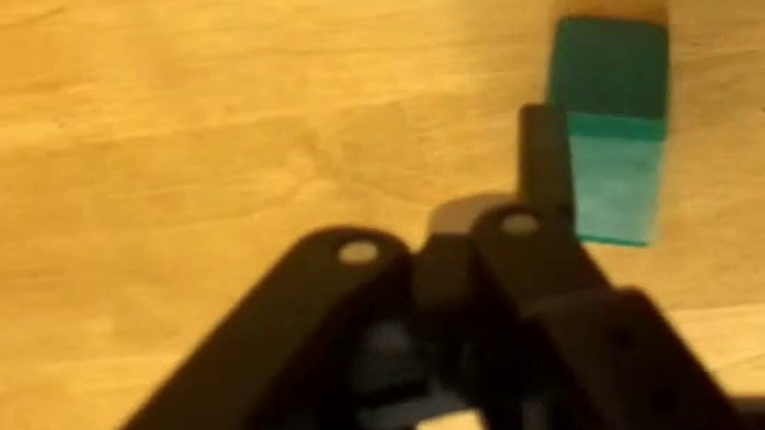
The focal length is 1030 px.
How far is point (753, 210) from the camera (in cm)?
24.5
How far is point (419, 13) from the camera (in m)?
0.226
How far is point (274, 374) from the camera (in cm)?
9.6
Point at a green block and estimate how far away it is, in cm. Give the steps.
Pixel: (611, 54)
Endpoints: (598, 240), (612, 20)
Span in pixels = sqrt((612 - 598)**2 + (240 - 20)**2) = 220 px
Physical span ~ 4.6 cm
Distance = focal length * physical span / span in pixels = 1030 * 4.6 / 220 = 21.5 cm
